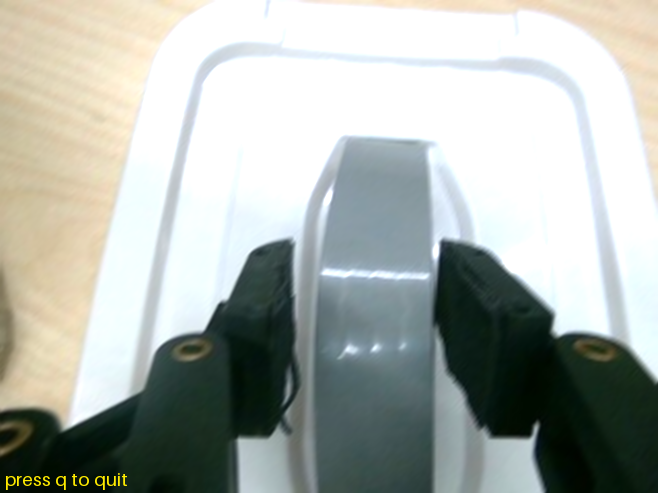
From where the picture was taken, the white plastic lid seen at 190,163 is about 153 millimetres away.
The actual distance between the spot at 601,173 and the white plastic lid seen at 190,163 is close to 142 millimetres.
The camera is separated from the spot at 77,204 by 149 millimetres.
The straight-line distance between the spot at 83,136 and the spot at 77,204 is 26 millimetres.
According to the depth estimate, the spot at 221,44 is 161 millimetres from the camera.
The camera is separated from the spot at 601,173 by 154 millimetres.
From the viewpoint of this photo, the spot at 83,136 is 157 millimetres away.
